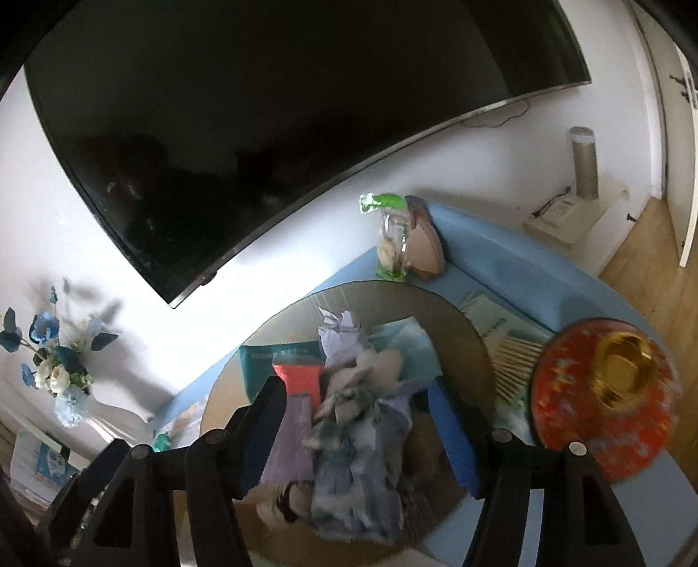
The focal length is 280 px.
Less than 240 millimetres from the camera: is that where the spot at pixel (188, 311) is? No
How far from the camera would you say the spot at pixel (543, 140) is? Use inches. It's 20 inches away.
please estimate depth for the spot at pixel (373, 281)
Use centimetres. Estimated at 30 centimetres.
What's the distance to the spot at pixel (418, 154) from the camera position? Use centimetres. I'd estimate 44 centimetres.
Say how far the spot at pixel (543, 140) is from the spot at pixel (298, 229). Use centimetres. Best guess: 65 centimetres.
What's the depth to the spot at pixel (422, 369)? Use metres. About 0.24 metres from the camera.
